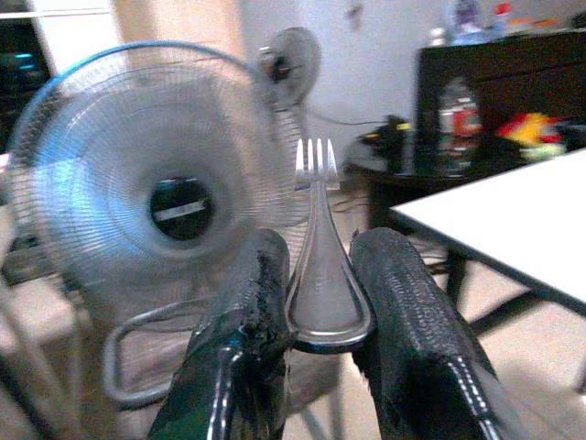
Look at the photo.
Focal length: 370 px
<question>Of the two, point <449, 317> and point <81, 417>, which is closest to the camera?</question>
<answer>It's point <449, 317>.</answer>
<question>Depth-wise, point <279, 335> or point <178, 99>: which comes first?</question>
<answer>It's point <279, 335>.</answer>
<question>From the camera's point of view, is point <58, 211> more than 30 centimetres away? True or false?</question>
<answer>True</answer>
<question>Roughly how far is point <279, 335> from point <178, 99> in the actual scene (cm)?</question>
<answer>They're about 48.8 centimetres apart.</answer>
<question>Of the two, point <168, 152> and point <373, 347>, which one is farther back?</question>
<answer>That would be point <168, 152>.</answer>
